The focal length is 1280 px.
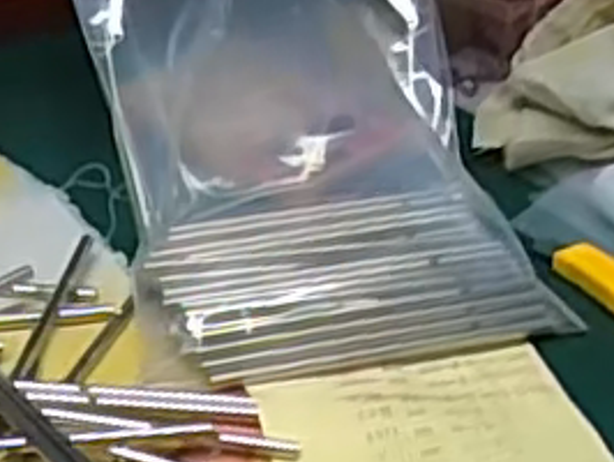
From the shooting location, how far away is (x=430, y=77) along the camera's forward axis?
0.519 m

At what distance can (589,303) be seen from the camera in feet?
1.513

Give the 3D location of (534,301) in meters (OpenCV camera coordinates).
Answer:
(0.078, 0.024, 0.444)

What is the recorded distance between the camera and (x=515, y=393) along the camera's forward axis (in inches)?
16.50

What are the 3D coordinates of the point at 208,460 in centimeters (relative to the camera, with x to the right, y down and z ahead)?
(-3.0, 7.0, 38.6)

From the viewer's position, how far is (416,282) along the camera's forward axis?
439 mm

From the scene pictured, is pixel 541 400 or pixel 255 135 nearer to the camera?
pixel 541 400

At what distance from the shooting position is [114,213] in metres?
0.474

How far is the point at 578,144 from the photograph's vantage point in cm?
51.4

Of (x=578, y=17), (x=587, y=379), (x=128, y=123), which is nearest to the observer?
(x=587, y=379)

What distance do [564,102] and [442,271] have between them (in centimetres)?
10.4

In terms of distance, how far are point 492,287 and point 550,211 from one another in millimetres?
76

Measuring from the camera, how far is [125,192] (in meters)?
0.475

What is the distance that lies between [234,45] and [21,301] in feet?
0.462

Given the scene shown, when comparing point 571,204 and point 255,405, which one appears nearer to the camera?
point 255,405

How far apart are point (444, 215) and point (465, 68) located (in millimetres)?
143

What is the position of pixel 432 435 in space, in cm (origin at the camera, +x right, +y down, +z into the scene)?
(3.9, 6.4, 39.9)

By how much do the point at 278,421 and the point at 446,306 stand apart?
0.251ft

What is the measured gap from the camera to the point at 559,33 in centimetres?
56.3

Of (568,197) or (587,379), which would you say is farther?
(568,197)

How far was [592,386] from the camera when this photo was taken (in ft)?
1.447

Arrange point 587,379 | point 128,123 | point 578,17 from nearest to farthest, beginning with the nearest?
point 587,379 < point 128,123 < point 578,17

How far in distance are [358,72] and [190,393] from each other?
0.165 metres
